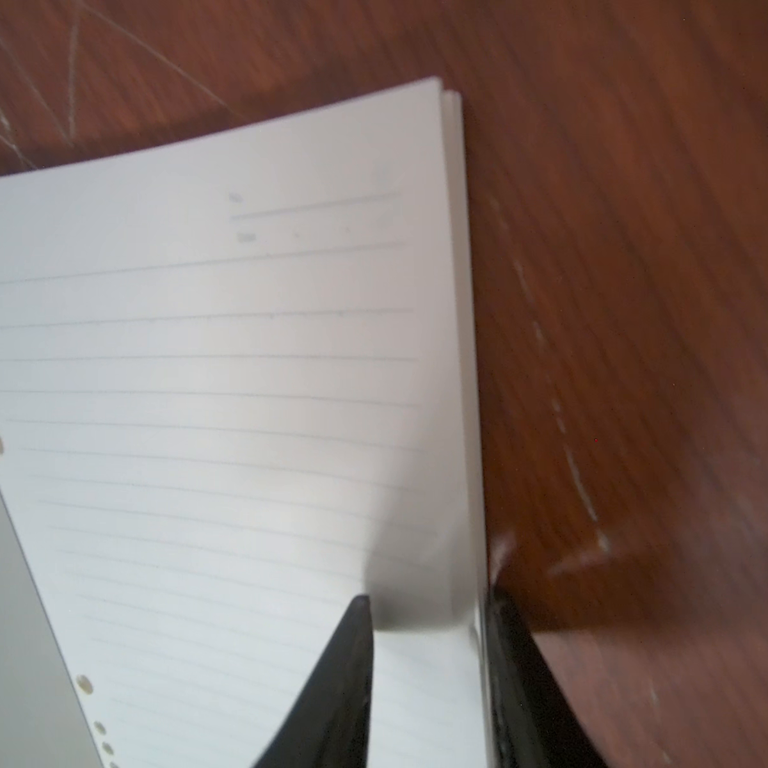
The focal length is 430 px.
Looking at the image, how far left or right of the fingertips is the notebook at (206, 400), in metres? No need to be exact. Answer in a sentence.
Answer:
The arm's lateral step to align the jaws with the notebook at (206, 400) is 0.05 meters to the left.
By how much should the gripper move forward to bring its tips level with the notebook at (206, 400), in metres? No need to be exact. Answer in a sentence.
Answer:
Counting only the direction the gripper points, the notebook at (206, 400) is ahead of the jaw tips by 0.02 meters.
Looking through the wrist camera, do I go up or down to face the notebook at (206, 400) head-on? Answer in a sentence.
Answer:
Seen from the hand camera, aiming at the notebook at (206, 400) calls for a shift up.
